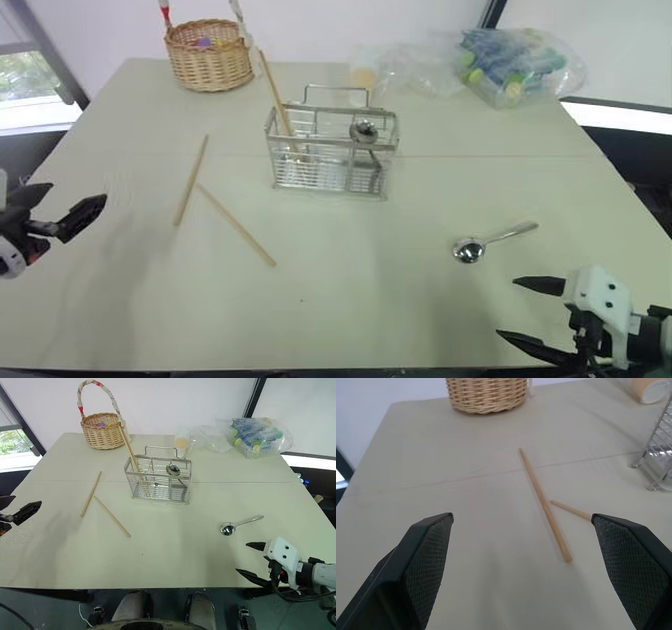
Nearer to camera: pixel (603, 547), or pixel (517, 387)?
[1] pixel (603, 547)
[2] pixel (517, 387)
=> [1] pixel (603, 547)
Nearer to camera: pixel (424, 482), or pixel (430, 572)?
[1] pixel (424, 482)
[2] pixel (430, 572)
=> [2] pixel (430, 572)
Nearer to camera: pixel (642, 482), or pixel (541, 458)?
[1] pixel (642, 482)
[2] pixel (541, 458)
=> [1] pixel (642, 482)
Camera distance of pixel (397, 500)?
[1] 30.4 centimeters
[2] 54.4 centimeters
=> [1] 30.4 centimeters
